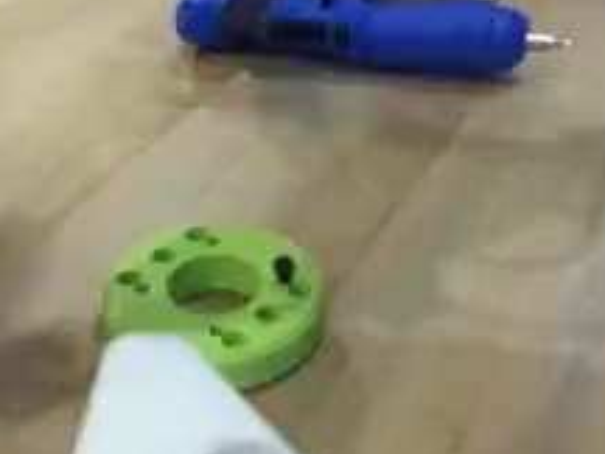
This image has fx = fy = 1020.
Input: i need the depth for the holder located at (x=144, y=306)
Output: Roughly 40 centimetres.
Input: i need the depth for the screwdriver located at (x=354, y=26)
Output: Roughly 58 centimetres.
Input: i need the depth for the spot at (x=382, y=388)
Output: Roughly 39 centimetres.
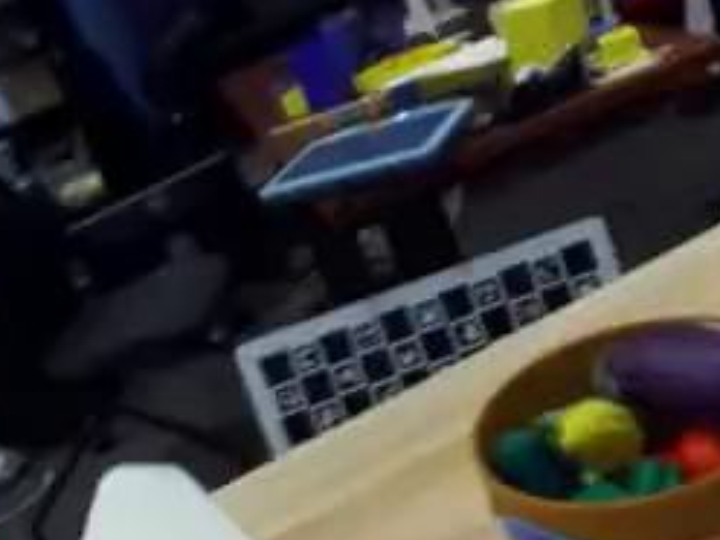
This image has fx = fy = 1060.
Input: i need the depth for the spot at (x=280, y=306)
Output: Roughly 327 centimetres.
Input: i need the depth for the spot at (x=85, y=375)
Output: Roughly 235 centimetres.
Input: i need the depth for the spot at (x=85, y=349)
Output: Roughly 242 centimetres.
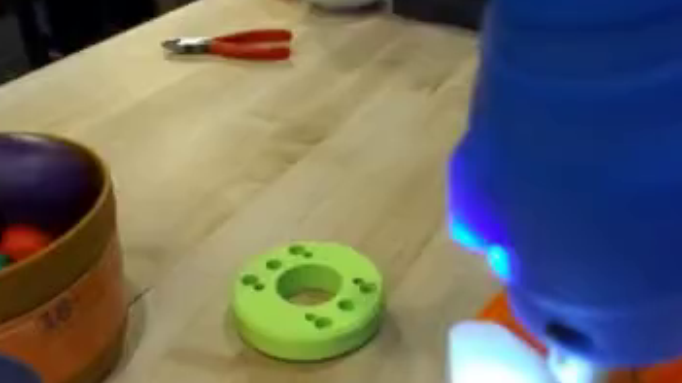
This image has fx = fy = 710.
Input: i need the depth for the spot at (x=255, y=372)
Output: Roughly 38 centimetres.
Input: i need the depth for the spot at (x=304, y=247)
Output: Roughly 44 centimetres.
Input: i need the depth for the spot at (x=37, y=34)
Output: Roughly 272 centimetres.
